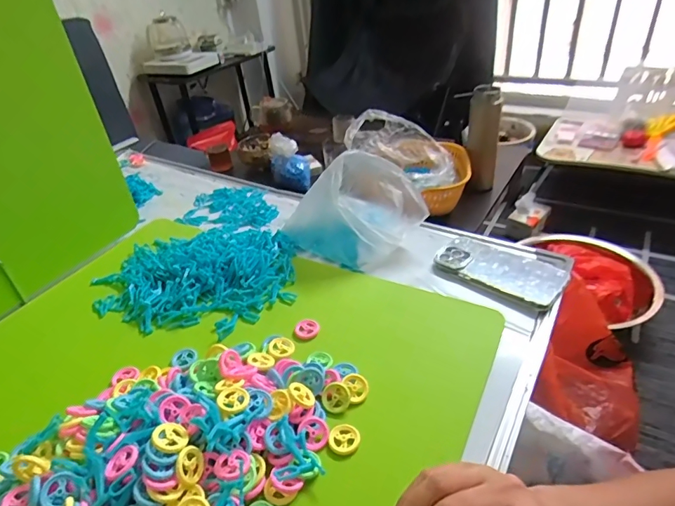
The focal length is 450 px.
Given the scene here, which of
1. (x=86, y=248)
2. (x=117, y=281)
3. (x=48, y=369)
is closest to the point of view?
(x=48, y=369)

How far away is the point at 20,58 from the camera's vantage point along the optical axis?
59.0cm

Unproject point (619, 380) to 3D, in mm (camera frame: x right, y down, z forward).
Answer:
(542, 246, 862)

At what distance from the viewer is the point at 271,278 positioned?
604 millimetres

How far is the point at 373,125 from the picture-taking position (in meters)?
0.943

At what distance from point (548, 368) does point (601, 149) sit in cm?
82.4

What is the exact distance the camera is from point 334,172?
62.5 cm

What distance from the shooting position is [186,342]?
537mm

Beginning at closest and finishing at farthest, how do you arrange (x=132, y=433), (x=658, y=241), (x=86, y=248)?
(x=132, y=433), (x=86, y=248), (x=658, y=241)

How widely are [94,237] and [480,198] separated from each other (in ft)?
2.513

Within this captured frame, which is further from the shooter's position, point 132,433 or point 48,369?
point 48,369

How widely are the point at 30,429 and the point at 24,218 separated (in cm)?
35.3

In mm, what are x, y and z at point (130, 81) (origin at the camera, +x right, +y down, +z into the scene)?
(-706, -587, 1522)

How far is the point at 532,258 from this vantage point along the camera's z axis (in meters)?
0.606

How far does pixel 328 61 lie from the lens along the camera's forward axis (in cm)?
162.8

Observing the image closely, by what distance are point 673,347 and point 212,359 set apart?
110.4 cm

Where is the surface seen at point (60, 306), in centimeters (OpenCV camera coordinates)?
(-37.0, 7.1, 59.2)

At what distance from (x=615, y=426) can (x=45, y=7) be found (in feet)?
3.566

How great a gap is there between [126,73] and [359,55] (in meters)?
0.804

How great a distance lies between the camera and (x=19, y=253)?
676 mm

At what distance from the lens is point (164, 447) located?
367 millimetres

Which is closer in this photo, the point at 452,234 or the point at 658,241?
the point at 452,234

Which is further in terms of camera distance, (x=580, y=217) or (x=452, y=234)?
(x=580, y=217)
